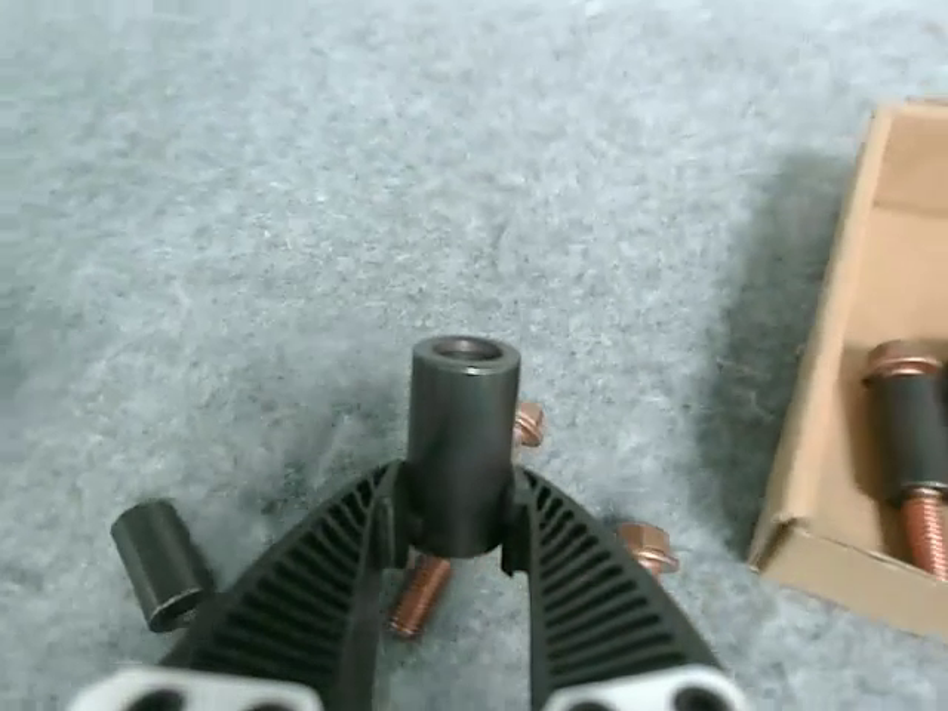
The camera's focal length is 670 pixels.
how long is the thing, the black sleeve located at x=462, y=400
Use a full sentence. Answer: End to end, the black sleeve located at x=462, y=400 spans about 1.6 in.
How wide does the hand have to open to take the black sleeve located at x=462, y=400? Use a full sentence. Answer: To grasp the black sleeve located at x=462, y=400, the gripper must open about 0.8 in.
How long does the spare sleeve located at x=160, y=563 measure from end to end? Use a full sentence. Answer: The real-world length of the spare sleeve located at x=160, y=563 comes to approximately 1.4 in.
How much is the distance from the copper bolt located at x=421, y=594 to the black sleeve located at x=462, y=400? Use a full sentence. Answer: The segment joining the copper bolt located at x=421, y=594 and the black sleeve located at x=462, y=400 has a length of 3.4 in.
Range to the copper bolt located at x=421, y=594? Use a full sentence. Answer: Judging by eye, the copper bolt located at x=421, y=594 is 7.0 in from the camera.
